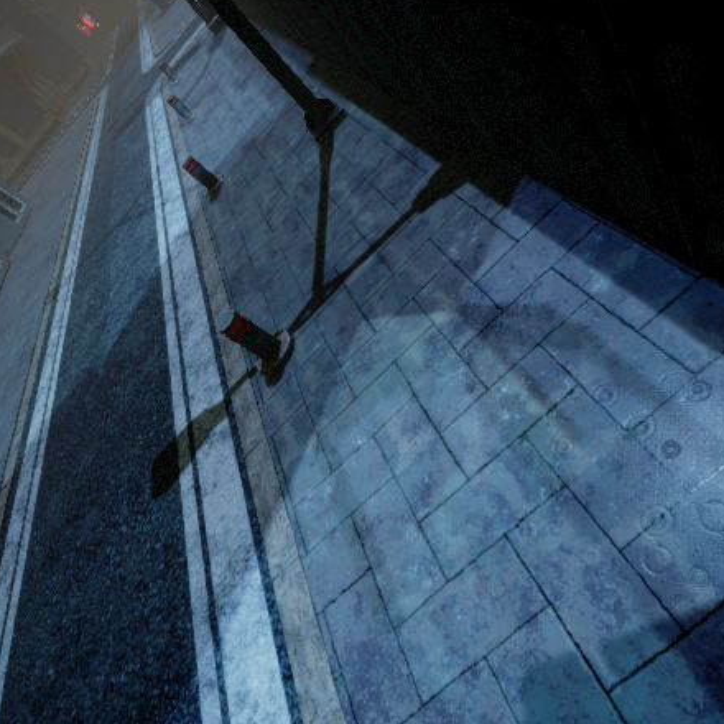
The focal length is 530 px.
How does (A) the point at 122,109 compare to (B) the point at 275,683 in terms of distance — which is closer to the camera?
(B) the point at 275,683

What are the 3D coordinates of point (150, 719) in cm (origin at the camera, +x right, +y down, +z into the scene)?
(-149, 257, 384)

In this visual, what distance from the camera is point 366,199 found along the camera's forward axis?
18.1ft

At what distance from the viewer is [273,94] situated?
9556 millimetres

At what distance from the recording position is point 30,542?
6.89 m

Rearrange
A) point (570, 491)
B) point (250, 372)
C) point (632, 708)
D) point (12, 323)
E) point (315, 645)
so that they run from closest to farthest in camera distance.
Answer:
point (632, 708) → point (570, 491) → point (315, 645) → point (250, 372) → point (12, 323)

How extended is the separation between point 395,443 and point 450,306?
3.59ft

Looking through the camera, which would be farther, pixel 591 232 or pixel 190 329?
pixel 190 329

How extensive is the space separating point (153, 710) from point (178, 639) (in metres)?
0.47

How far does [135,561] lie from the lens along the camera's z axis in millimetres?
5023

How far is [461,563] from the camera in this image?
2.78 m

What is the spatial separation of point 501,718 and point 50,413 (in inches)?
342

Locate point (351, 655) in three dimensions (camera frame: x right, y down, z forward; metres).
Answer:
(-0.05, 1.69, 2.97)

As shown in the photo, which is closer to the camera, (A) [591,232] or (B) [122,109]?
(A) [591,232]

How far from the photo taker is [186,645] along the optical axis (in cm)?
397

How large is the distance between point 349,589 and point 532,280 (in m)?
2.31

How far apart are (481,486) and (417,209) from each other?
279cm

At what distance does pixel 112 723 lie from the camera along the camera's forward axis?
13.5ft

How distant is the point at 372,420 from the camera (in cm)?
382

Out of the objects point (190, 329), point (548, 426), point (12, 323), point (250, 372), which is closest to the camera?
point (548, 426)

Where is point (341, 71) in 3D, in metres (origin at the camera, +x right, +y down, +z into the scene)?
(-0.24, -4.19, 7.90)

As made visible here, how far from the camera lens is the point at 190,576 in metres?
4.36

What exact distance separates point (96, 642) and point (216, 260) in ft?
15.2
